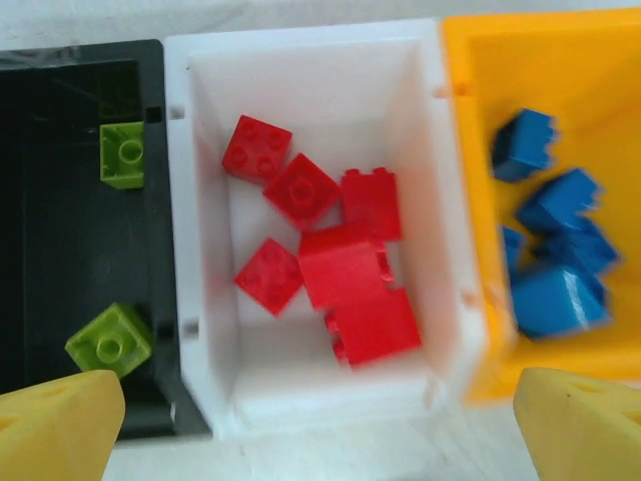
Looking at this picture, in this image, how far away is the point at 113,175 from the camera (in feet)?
0.713

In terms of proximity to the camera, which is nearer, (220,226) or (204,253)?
(204,253)

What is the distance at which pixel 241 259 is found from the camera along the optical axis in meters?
0.232

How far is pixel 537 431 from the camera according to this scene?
85mm

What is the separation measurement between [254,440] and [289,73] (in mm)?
197

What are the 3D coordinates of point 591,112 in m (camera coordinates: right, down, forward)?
(0.165, -0.077, 0.232)

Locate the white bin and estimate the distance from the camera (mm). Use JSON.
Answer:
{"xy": [300, 46], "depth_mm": 170}

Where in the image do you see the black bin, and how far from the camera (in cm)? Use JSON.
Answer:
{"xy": [60, 230], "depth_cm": 22.9}

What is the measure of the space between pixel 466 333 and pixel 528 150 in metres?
0.118

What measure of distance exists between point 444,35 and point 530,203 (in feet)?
0.364

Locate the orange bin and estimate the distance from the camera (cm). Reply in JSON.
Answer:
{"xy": [471, 150], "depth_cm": 16.4}

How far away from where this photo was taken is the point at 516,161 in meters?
0.214

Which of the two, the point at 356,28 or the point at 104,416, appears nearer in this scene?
the point at 104,416

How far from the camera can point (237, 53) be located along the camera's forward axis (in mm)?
170

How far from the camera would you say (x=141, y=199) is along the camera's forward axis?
0.764 ft

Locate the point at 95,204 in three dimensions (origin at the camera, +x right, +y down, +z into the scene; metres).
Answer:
(-0.130, -0.022, 0.232)

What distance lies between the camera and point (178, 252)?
0.510ft

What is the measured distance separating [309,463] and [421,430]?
66 millimetres

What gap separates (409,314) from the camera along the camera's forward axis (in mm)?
199

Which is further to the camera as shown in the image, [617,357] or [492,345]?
[617,357]
